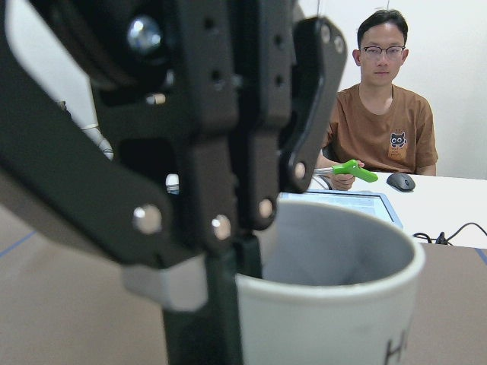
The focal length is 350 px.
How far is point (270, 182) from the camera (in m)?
0.12
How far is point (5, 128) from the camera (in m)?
0.06
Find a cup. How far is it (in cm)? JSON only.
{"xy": [332, 302], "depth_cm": 10.5}
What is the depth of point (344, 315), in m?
0.11
